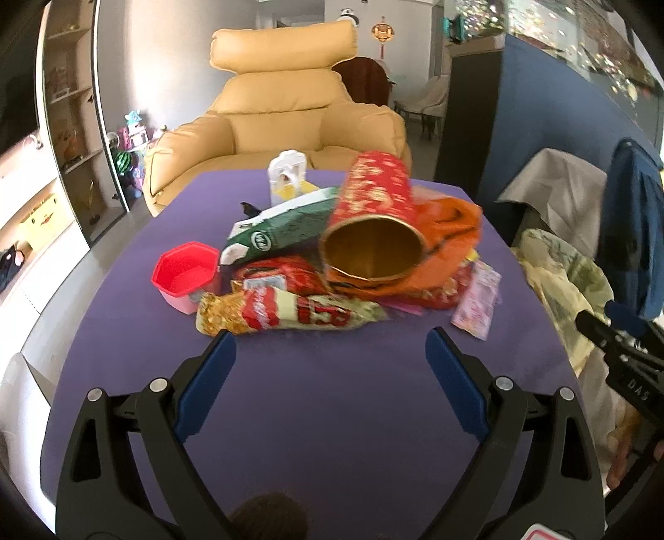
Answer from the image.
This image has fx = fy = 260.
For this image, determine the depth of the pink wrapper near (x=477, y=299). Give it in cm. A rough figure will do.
~23 cm
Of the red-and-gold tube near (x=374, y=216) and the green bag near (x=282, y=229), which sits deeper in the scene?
The green bag
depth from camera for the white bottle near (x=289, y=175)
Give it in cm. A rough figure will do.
~29 cm
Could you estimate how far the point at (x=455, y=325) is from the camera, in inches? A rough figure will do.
~8 in
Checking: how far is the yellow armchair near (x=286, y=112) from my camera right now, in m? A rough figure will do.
~0.86 m
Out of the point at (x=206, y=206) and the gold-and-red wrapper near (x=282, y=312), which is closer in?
The gold-and-red wrapper near (x=282, y=312)
